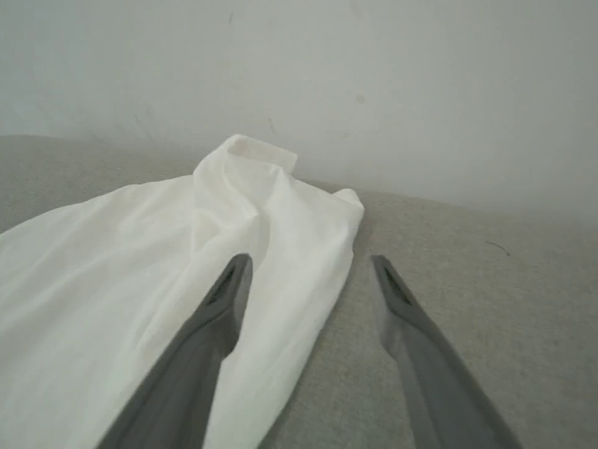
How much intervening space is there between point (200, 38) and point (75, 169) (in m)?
0.231

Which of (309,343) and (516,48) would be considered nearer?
(309,343)

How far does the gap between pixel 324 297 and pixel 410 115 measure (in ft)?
0.826

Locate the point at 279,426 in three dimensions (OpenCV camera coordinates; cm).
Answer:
(-1.0, 10.3, 15.6)

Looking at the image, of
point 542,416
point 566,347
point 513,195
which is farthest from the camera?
point 513,195

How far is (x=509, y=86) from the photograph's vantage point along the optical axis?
0.287 metres

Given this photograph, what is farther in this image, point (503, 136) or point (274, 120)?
point (274, 120)

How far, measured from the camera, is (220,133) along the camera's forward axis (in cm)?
48.6

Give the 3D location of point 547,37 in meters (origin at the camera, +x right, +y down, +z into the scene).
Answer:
(0.216, -0.163, 0.248)

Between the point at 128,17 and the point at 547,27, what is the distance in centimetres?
48.3

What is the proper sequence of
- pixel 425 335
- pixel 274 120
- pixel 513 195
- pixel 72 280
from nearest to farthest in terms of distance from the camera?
pixel 425 335
pixel 72 280
pixel 513 195
pixel 274 120

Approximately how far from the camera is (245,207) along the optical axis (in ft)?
0.808

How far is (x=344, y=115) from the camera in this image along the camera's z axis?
380 mm

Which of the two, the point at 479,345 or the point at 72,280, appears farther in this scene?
the point at 72,280

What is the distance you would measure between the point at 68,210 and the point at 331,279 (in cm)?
26.8

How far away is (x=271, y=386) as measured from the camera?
16.9 centimetres

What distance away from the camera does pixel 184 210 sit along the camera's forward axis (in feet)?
0.916

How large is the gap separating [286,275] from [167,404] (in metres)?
0.157

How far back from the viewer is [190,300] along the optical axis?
20.2 centimetres

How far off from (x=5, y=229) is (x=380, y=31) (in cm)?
42.0

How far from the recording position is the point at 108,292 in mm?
227

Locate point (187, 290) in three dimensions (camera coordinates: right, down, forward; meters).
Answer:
(-0.074, 0.044, 0.207)

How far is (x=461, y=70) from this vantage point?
29.4cm
